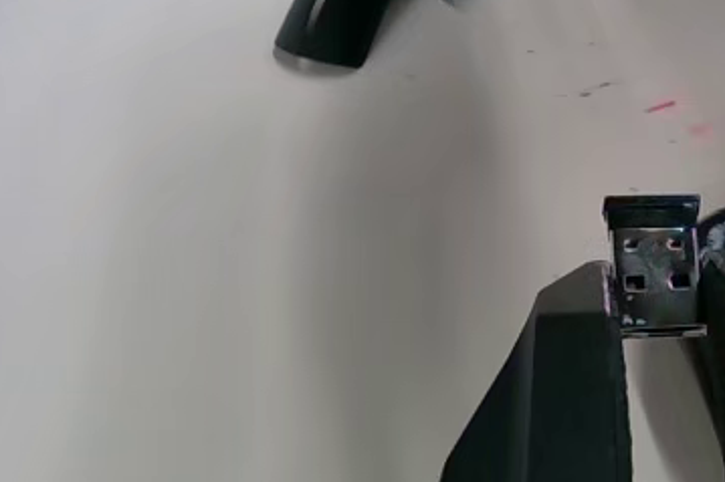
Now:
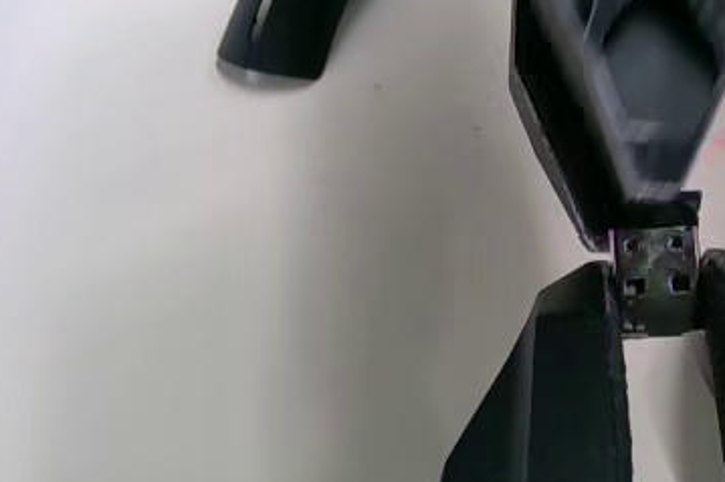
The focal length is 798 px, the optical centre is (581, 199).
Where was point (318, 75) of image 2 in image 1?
[360, 65]
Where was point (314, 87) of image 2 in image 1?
[356, 76]
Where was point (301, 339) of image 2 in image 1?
[338, 276]
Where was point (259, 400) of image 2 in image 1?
[301, 323]
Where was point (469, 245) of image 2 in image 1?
[480, 205]
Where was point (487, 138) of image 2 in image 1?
[501, 120]
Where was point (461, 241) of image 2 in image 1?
[474, 202]
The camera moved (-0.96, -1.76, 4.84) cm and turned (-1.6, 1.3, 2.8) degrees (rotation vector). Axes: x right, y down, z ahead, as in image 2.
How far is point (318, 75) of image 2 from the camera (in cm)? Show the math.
In image 1: (360, 65)
Lens distortion: small
Without the rotation = (360, 65) rotated by (1.6, -1.3, -2.8) degrees = (332, 53)
Shift in y = 53 - 75 = -22 px
Pixels from centre = 53 - 199 = -146 px
Depth = (focal length · move down - pixels from centre · move ahead) / shift = (798 · (-1.76) - (-146) · 4.84) / (-22) = (-1404.48 - (-706.64)) / (-22) = -697.84 / (-22) = 31.7 cm
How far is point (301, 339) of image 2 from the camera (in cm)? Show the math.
In image 1: (338, 276)
Lens distortion: small
Without the rotation = (338, 276) rotated by (1.6, -1.3, -2.8) degrees = (322, 266)
Shift in y = 266 - 339 = -73 px
Pixels from centre = 266 - 199 = 67 px
Depth = (focal length · move down - pixels from centre · move ahead) / shift = (798 · (-1.76) - 67 · 4.84) / (-73) = (-1404.48 - 324.28) / (-73) = -1728.76 / (-73) = 23.7 cm
